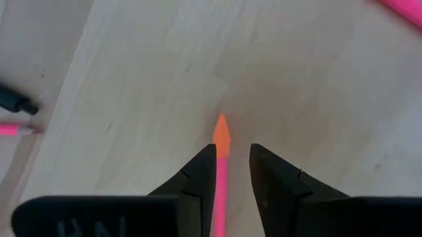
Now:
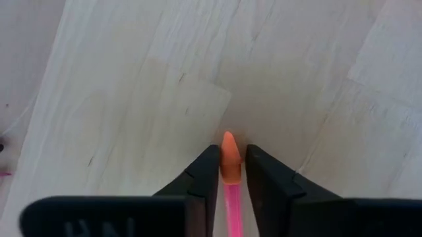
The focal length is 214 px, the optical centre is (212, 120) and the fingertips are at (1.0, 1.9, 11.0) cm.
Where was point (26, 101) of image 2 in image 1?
[58, 73]
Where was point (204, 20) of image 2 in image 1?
[213, 16]
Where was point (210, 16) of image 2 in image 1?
[219, 13]
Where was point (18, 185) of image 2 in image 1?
[47, 141]
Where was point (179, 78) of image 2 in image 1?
[187, 67]
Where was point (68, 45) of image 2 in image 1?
[96, 32]
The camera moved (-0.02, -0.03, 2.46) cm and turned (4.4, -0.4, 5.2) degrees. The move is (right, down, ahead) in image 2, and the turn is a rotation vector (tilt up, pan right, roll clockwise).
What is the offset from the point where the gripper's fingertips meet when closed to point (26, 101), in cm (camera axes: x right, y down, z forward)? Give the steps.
Match in image 1: (58, 73)
Lens distortion: small
With the camera's turn undone = (58, 73) rotated by (-4.4, 0.4, -5.2) degrees = (59, 104)
Disparity in x = 59 - 26 = 33 px
Pixels from centre = 59 - 212 = -153 px
Depth = (focal length · move right - pixels from centre · move ahead) / disparity = (214 · (-0.02) - (-153) · 2.46) / 33 = (-4.28 - (-376.38)) / 33 = 372.1 / 33 = 11.3 cm
Right of the camera ≈ -10.0 cm
Down from the camera ≈ -1.0 cm
Offset = (right, down, depth) - fingertips = (-10.0, -1.0, 11.3) - (1.0, 1.9, 11.0) = (-11.0, -2.9, 0.3) cm
Would the fingertips close on that exact spot? no
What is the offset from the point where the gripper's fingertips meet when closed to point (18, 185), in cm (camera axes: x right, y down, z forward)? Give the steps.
Match in image 1: (47, 141)
Lens distortion: small
With the camera's turn undone = (47, 141) rotated by (-4.4, 0.4, -5.2) degrees = (51, 173)
Disparity in x = 51 - 18 = 33 px
Pixels from centre = 51 - 212 = -161 px
Depth = (focal length · move right - pixels from centre · move ahead) / disparity = (214 · (-0.02) - (-161) · 2.46) / 33 = (-4.28 - (-396.06)) / 33 = 391.78 / 33 = 11.9 cm
Right of the camera ≈ -11.0 cm
Down from the camera ≈ 3.7 cm
Offset = (right, down, depth) - fingertips = (-11.0, 3.7, 11.9) - (1.0, 1.9, 11.0) = (-12.0, 1.8, 0.9) cm
Would the fingertips close on that exact spot? no
